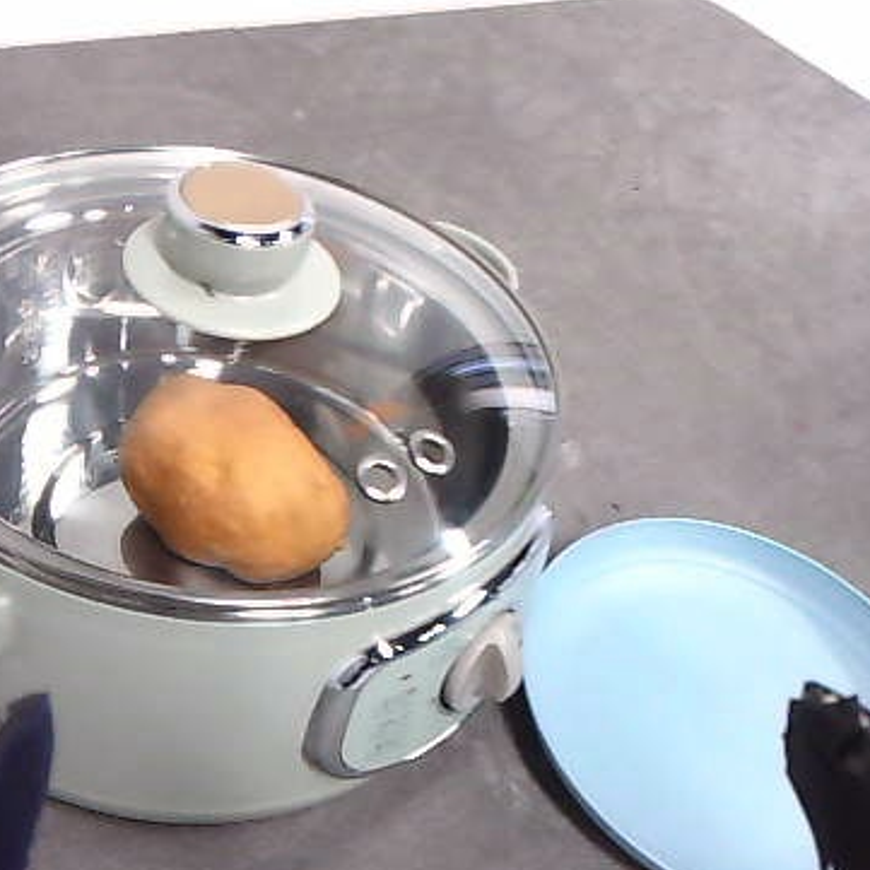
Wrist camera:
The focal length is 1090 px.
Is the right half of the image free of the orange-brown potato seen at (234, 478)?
Yes
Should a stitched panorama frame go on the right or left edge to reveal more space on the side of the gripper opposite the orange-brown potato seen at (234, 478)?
Right
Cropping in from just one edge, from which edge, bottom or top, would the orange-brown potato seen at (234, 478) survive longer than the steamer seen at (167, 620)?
Bottom
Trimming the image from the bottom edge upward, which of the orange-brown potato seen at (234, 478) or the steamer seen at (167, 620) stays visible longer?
The orange-brown potato
